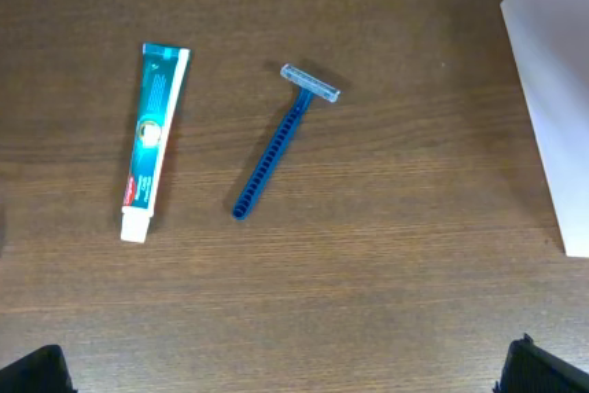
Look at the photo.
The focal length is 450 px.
Input: How far should you strafe to line up with the blue razor at x=313, y=87, in millimetres? Answer in a sentence.
Output: The left/right displacement of the blue razor at x=313, y=87 relative to the tool tip is 18mm right.
Input: To get my fingers lined up with the toothpaste tube at x=165, y=59, which way and how far do I move sideways, in millimetres? Answer in a sentence.
Output: The side-to-side move that centers the gripper on the toothpaste tube at x=165, y=59 is 90mm left.
Input: By how much should the gripper move forward to bring its tips level with the toothpaste tube at x=165, y=59, in millimetres? Answer in a sentence.
Output: Along the tool axis, the toothpaste tube at x=165, y=59 sits beyond the tool tip by 271mm.
Input: Robot, how far up or down in your own frame do you need to shift to line up with the blue razor at x=313, y=87, in millimetres? Answer in a sentence.
Output: Aligning the fingers with the blue razor at x=313, y=87, as seen in the wrist camera, takes a vertical move of 11mm up.
